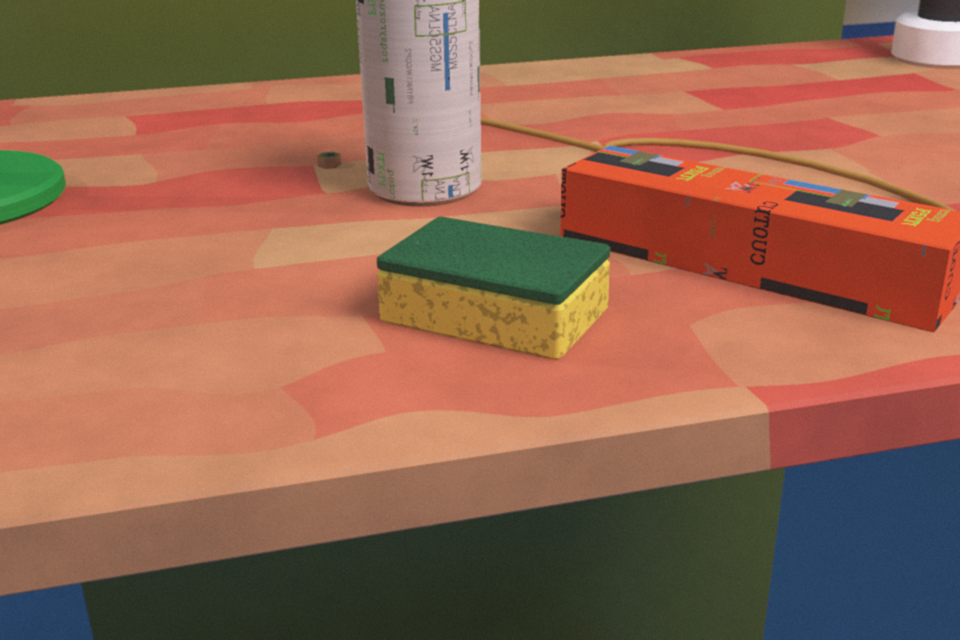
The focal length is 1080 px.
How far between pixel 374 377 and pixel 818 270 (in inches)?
7.95

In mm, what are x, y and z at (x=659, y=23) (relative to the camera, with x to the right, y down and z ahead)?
(187, -308, 1120)

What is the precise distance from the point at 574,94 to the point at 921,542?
4.116 ft

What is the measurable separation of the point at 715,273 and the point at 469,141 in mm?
166

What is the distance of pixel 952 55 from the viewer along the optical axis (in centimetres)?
86.7

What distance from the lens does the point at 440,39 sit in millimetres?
561

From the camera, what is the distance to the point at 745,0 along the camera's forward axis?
3.715 feet

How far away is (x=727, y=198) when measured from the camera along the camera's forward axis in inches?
19.45

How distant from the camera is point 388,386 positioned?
420mm

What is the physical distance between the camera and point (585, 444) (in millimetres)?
388

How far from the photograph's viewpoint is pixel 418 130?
0.58 meters

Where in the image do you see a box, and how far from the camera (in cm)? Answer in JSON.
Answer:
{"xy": [769, 233], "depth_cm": 48.3}

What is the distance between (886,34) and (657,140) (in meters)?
5.19

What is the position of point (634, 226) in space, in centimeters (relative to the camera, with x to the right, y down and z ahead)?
(7.5, -4.6, 52.5)

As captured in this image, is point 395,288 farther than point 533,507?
Yes

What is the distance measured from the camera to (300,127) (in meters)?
0.75

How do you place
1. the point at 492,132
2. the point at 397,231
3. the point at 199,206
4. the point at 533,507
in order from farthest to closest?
1. the point at 492,132
2. the point at 199,206
3. the point at 397,231
4. the point at 533,507

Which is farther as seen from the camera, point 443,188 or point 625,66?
point 625,66

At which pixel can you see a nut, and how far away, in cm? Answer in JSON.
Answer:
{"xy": [329, 160], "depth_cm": 66.5}
